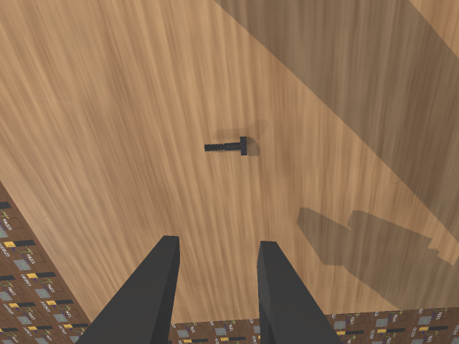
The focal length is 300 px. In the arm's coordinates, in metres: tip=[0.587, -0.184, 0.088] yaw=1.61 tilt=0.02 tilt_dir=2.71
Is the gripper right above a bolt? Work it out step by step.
Bolt: pixel (229, 146)
Where the gripper would land: (223, 146)
Offset right in the picture: about 0.004 m
Offset up in the picture: about 0.002 m
Picture right, in the arm's axes = (cos(yaw), sin(yaw)) = (cos(1.61), sin(1.61)) = (-0.039, 0.999)
Picture up, in the arm's axes = (-sin(yaw), cos(yaw)) = (-0.999, -0.039)
Move = offset right * picture right + offset up * picture up = 0.004 * (-0.039, 0.999) + 0.002 * (-0.999, -0.039) = (-0.002, 0.004) m
Target = tip + move = (0.587, -0.184) + (-0.002, 0.004) = (0.585, -0.180) m
Length of the move = sqrt((-0.002)^2 + 0.004^2) = 0.004 m
Lined up (within 0.02 m)? 0.004 < 0.02, so yes
